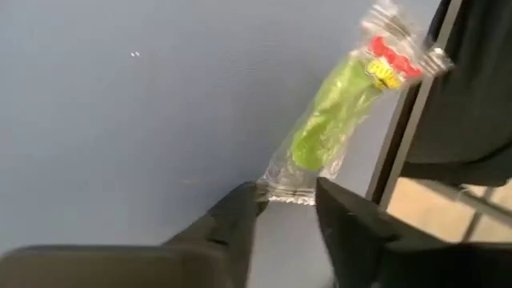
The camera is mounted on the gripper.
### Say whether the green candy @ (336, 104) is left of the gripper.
No

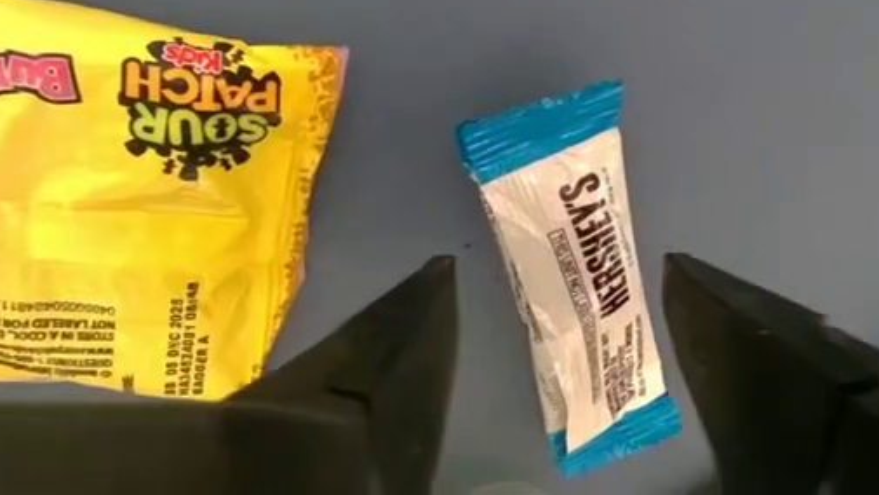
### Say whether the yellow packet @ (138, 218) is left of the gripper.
Yes

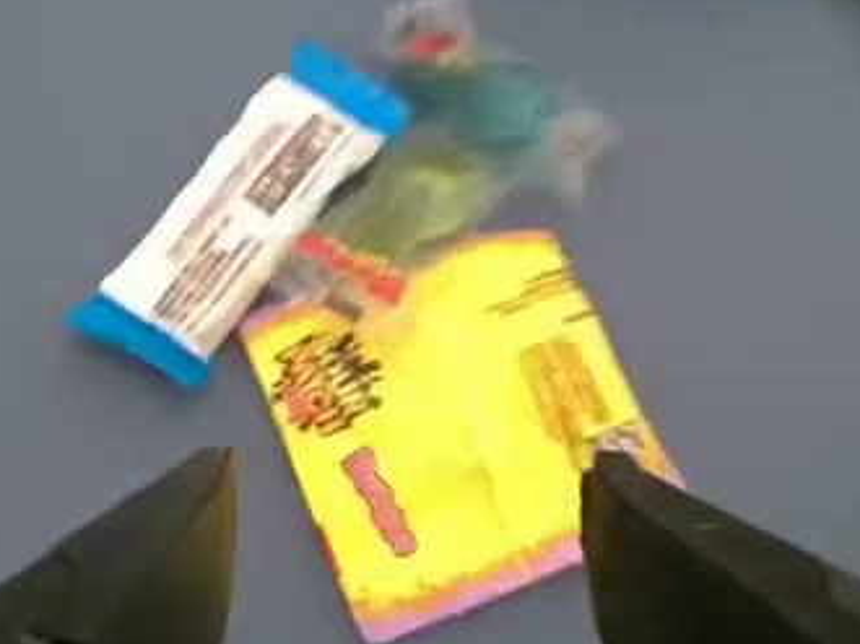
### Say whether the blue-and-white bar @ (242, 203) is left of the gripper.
Yes

